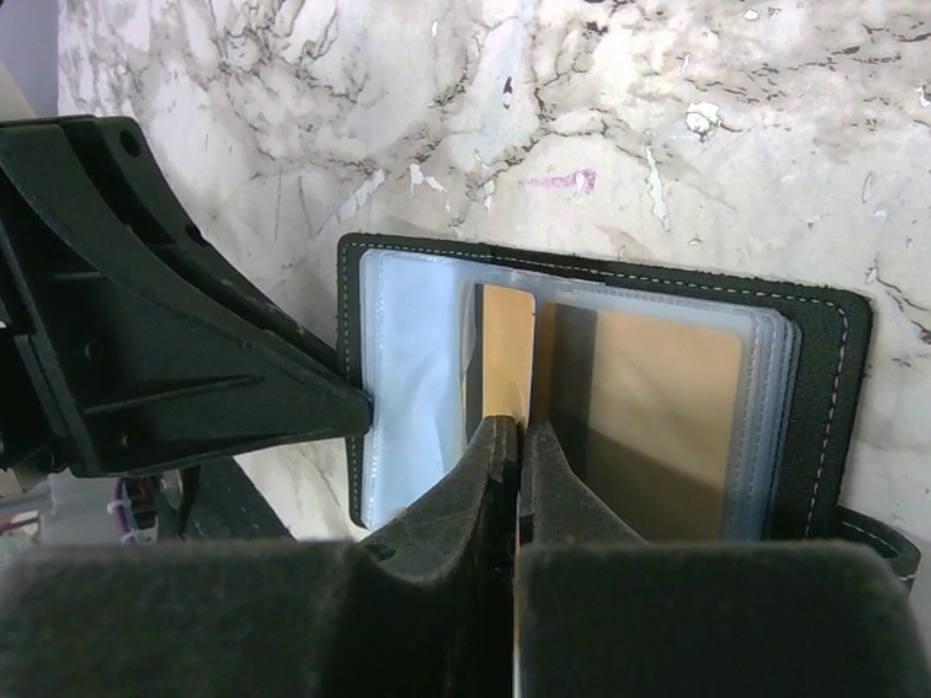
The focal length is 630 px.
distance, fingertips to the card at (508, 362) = 0.018 m
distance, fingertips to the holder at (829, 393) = 0.067 m
